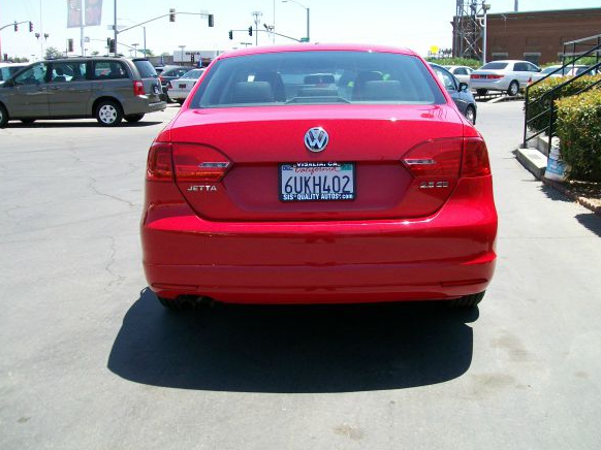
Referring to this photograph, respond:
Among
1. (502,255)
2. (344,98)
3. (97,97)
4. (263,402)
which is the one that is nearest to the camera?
(263,402)

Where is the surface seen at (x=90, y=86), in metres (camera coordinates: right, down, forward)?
(-5.84, -3.86, 20.40)

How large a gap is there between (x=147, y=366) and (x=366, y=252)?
135cm

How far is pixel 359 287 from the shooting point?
3.63 metres

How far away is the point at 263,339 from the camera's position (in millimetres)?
4334

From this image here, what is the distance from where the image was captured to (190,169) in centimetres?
372

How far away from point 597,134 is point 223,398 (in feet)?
21.4

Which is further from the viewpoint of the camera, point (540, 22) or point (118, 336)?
point (540, 22)

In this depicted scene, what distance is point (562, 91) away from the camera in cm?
1344

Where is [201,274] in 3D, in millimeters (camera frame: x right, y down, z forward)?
(-499, 248, 3715)

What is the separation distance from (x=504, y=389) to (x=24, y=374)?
246cm

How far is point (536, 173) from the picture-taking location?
10.5 meters

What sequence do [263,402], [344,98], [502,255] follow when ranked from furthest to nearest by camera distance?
[502,255] → [344,98] → [263,402]

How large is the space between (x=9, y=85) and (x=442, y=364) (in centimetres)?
1974

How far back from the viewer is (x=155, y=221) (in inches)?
150

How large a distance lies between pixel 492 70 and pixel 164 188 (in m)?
32.5

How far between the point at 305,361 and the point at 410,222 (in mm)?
980

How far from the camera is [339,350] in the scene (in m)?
4.12

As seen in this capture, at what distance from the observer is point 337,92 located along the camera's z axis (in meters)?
4.57

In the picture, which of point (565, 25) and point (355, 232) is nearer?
point (355, 232)

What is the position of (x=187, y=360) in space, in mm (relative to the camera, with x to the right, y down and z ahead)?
(-617, 741, 4014)

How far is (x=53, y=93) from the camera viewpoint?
20.6 m

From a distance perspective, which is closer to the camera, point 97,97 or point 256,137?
point 256,137
